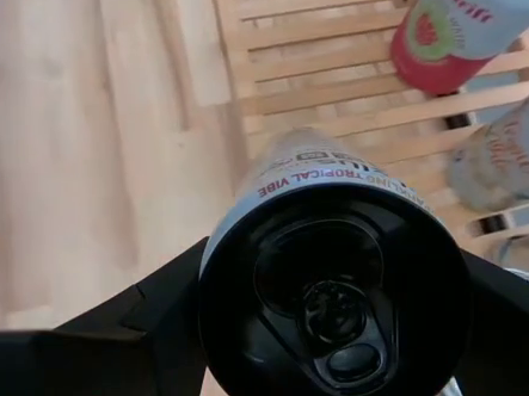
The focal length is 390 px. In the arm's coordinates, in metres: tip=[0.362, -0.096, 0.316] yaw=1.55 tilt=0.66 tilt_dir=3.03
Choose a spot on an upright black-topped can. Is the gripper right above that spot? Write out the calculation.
Upright black-topped can: at (331, 280)
Going straight down, the gripper lands at: (326, 250)
Offset right in the picture ≈ -0.005 m
Offset up in the picture ≈ -0.010 m
Picture right, in the arm's axes = (cos(yaw), sin(yaw)) = (cos(1.55), sin(1.55)) = (0.021, 1.000)
Picture up, in the arm's axes = (-sin(yaw), cos(yaw)) = (-1.000, 0.021)
Move = offset right × picture right + offset up × picture up = -0.005 × (0.021, 1.000) + (-0.010) × (-1.000, 0.021) = (0.010, -0.005) m
Target = tip + move = (0.362, -0.096) + (0.010, -0.005) = (0.372, -0.101) m
Length of the move = √(0.010² + (-0.005)²) = 0.011 m
Lined up (within 0.02 m)? 0.011 < 0.02, so yes
